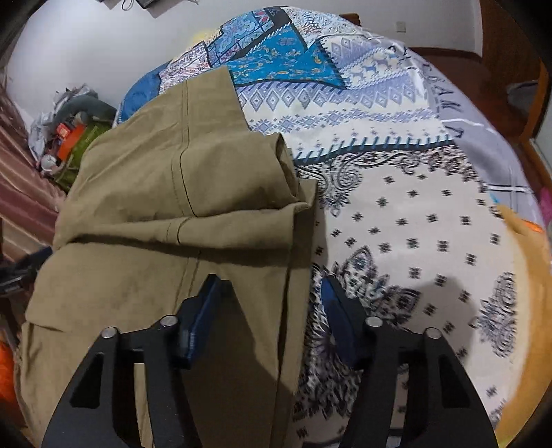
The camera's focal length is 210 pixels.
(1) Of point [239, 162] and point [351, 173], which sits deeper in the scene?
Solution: point [351, 173]
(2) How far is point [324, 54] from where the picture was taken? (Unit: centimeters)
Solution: 21.1
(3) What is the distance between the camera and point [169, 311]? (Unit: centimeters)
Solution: 10.6
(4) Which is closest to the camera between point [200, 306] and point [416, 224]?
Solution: point [200, 306]
